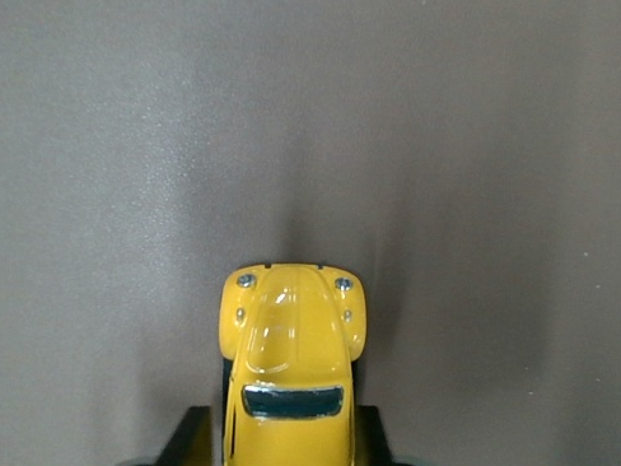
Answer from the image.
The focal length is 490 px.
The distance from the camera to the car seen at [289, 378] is 0.14 m.
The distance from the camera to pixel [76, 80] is 0.16 m.
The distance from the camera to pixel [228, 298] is 0.15 m.
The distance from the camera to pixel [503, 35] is 0.17 m.
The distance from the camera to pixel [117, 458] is 0.17 m.
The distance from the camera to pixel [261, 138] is 0.17 m.
